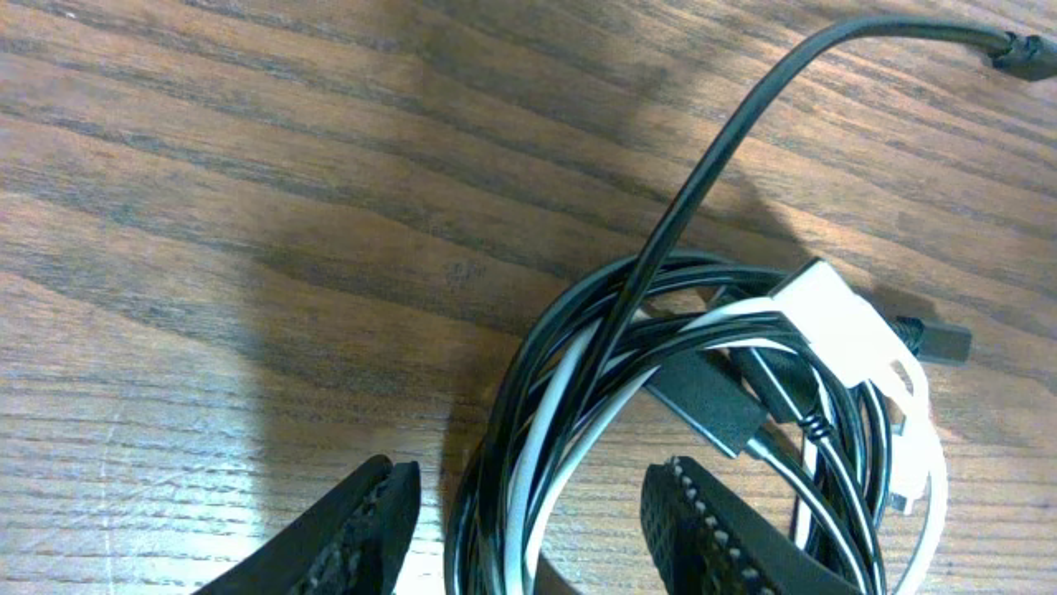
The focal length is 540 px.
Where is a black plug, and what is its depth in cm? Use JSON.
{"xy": [1026, 63], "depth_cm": 14.9}
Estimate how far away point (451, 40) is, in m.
0.11
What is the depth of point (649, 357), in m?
0.11
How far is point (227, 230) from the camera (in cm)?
10.4
